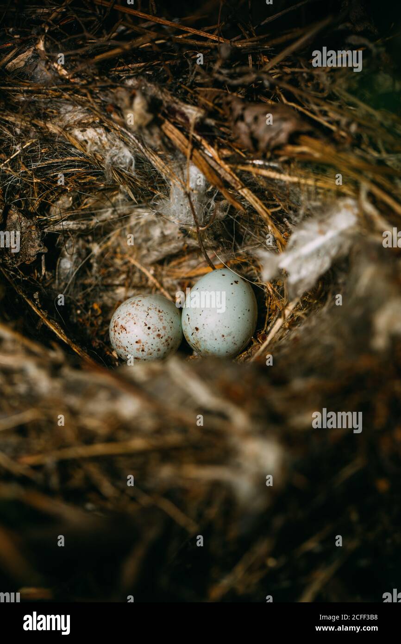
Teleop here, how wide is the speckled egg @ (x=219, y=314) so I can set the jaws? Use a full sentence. The physical width of the speckled egg @ (x=219, y=314) comes out to 1.6cm.
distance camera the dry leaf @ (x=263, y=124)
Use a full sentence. The dry leaf @ (x=263, y=124) has a depth from the camera of 8.1cm.
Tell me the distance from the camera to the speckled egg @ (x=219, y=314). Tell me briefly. The speckled egg @ (x=219, y=314) is at a depth of 9.4cm.
